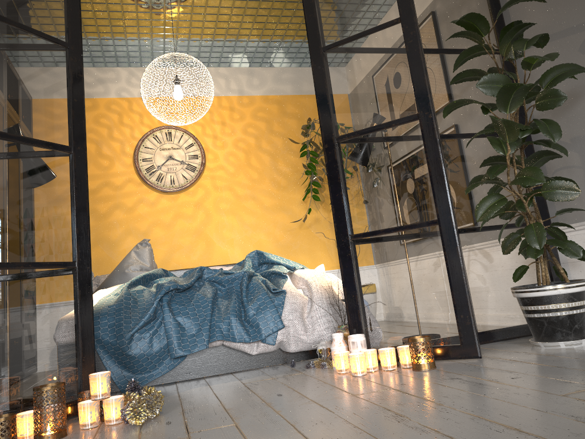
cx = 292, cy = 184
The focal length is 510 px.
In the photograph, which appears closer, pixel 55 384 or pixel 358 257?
pixel 55 384

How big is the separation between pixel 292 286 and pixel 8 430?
165cm

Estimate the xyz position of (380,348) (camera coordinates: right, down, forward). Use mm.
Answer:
(449, 831, 2572)

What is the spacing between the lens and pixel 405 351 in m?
2.35

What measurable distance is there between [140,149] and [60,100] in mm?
2794

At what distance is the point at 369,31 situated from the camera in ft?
9.21

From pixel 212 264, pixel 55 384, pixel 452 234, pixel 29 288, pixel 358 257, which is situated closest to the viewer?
pixel 55 384

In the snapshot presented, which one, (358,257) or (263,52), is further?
(263,52)

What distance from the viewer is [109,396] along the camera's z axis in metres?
1.97

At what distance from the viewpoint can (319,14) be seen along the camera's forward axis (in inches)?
118

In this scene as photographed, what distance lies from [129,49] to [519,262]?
13.3 ft

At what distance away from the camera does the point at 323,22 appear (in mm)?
2977

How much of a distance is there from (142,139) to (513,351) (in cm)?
404

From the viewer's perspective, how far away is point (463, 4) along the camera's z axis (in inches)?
132

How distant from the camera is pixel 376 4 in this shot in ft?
9.22

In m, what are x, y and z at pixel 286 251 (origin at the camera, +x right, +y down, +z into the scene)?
(-0.06, 0.71, 5.39)

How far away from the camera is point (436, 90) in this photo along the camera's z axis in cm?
314

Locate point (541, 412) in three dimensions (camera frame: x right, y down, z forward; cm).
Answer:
(69, 63, 141)

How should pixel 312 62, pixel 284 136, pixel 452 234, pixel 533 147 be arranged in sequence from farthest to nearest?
pixel 284 136, pixel 533 147, pixel 312 62, pixel 452 234

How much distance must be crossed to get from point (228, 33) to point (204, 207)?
5.82 ft

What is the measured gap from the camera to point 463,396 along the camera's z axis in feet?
5.54

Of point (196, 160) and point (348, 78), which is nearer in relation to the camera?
point (348, 78)

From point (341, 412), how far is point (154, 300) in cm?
145
